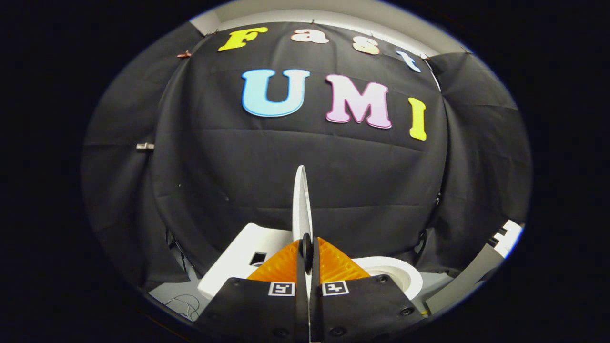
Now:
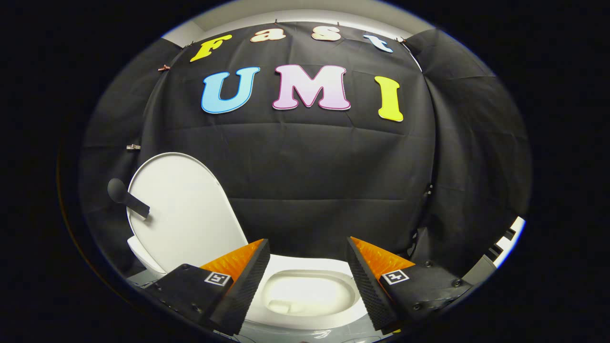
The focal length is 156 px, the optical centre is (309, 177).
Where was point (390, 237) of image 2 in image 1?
[406, 236]
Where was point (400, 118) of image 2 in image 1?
[424, 137]
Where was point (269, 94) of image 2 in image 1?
[319, 102]
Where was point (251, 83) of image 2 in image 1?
[302, 87]
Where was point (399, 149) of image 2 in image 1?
[421, 164]
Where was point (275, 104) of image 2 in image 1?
[329, 115]
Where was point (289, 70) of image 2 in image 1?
[339, 81]
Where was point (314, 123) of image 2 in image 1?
[362, 138]
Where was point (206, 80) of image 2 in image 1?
[245, 75]
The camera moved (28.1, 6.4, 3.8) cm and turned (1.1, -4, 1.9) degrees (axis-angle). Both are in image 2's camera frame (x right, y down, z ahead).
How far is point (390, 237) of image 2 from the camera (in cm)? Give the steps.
Same point in image 1: (406, 236)
Lens distortion: too large to triangulate
Estimated depth ≈ 78.1 cm
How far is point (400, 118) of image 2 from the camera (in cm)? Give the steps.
Same point in image 1: (424, 137)
Lens distortion: too large to triangulate
Estimated depth ≈ 68.4 cm
